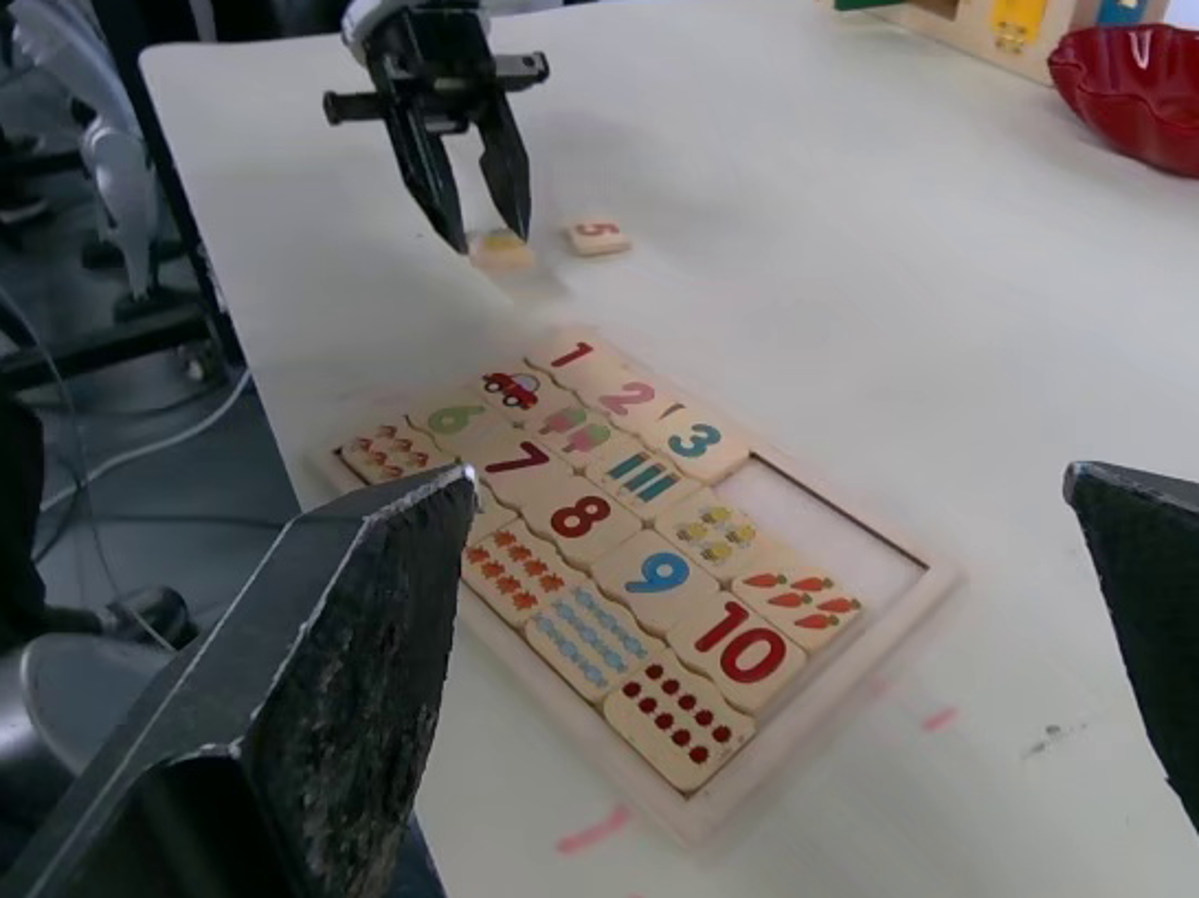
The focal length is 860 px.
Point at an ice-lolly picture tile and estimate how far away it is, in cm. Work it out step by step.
Pixel: (668, 712)
Edges: (632, 674), (724, 766)
Size in pixels = √((724 − 632)² + (766 − 674)²) = 130 px
Physical size ≈ 3.6 cm
Depth = focal length × physical size ÷ size in pixels = 860 × 3.6 ÷ 130 = 23.8 cm
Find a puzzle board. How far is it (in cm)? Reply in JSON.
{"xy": [673, 609], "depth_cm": 26.1}
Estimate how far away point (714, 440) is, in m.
0.32
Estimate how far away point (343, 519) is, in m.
0.07
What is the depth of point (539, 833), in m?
0.21
